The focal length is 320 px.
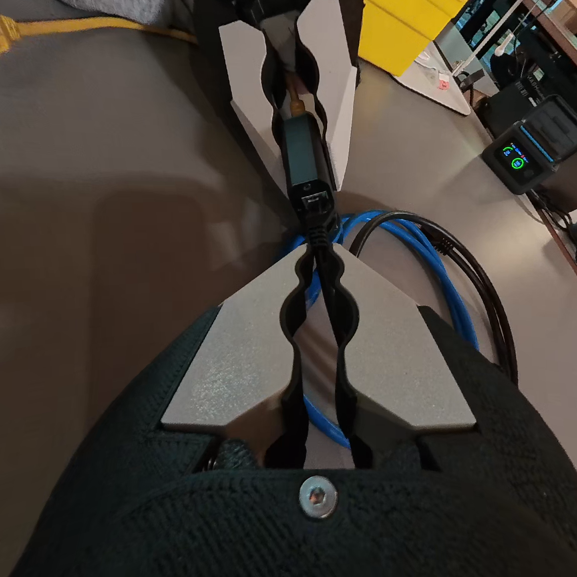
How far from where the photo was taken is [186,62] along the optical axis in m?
0.226

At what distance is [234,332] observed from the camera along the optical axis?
89 mm

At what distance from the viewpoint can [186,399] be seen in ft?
0.240

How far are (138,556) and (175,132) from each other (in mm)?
201

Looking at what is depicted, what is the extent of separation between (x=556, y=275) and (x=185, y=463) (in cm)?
42.4

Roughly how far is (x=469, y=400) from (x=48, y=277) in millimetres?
152

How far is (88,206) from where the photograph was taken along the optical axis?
0.155 metres

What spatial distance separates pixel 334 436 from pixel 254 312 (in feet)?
0.290

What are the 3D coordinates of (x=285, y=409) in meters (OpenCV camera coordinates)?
(0.000, 0.026, 0.073)

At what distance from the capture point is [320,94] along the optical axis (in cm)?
16.7

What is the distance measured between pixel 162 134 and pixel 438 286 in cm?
21.2

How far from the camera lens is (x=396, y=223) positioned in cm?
24.3

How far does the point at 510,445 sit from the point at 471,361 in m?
0.020

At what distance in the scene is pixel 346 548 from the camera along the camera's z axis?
1.81 inches

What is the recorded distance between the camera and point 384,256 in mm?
226

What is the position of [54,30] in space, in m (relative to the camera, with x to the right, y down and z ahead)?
(-0.127, -0.143, 0.185)

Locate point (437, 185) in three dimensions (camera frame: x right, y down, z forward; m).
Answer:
(0.152, -0.105, 0.307)

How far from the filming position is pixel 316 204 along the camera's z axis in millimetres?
150
